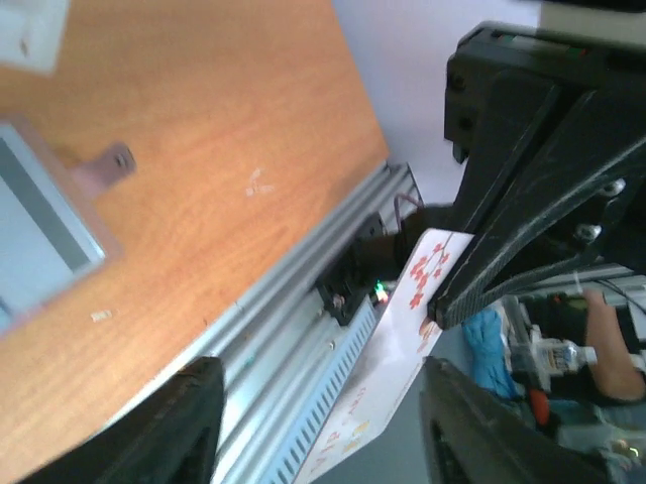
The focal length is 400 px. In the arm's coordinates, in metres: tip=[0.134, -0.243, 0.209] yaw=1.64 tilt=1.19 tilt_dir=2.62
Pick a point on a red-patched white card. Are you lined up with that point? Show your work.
Red-patched white card: pixel (405, 338)
Going straight down, the gripper lands at: (5, 394)
Gap right in the picture: about 0.022 m
Gap up in the picture: about 0.013 m
Picture right, in the arm's axes = (cos(yaw), sin(yaw)) = (cos(1.64), sin(1.64)) = (-0.069, 0.998)
Picture up, in the arm's axes = (-sin(yaw), cos(yaw)) = (-0.998, -0.069)
Move = gap right * picture right + gap up * picture up = 0.022 * (-0.069, 0.998) + 0.013 * (-0.998, -0.069) = (-0.014, 0.021) m
Target = tip + move = (0.134, -0.243) + (-0.014, 0.021) = (0.120, -0.222) m
Distance to move = sqrt((-0.014)^2 + 0.021^2) = 0.025 m
Lined up (within 0.02 m)? 0.025 >= 0.02, so no
